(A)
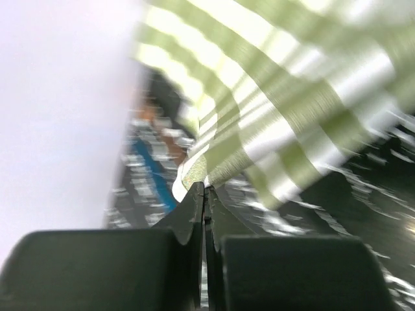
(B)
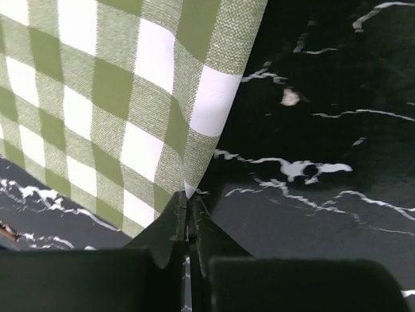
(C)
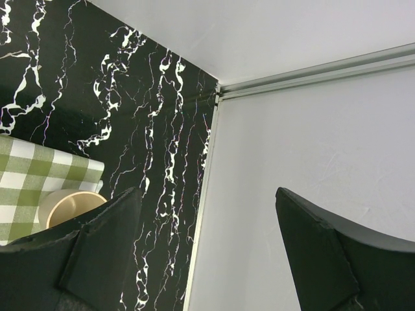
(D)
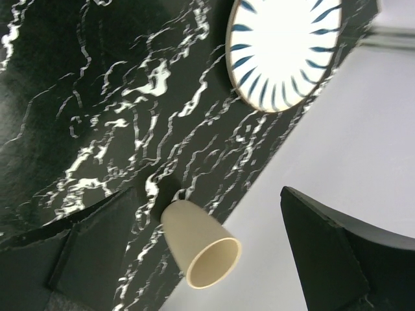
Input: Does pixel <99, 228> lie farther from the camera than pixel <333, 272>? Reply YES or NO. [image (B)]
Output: YES.
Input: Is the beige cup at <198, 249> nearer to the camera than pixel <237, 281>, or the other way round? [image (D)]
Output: beige cup at <198, 249>
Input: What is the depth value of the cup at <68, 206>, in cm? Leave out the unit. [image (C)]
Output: 39.7
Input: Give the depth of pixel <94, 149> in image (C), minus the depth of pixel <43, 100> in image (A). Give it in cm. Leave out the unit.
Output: 8.8
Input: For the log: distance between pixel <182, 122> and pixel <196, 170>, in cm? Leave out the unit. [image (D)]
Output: 8.2
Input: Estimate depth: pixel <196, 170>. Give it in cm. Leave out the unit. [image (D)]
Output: 37.2
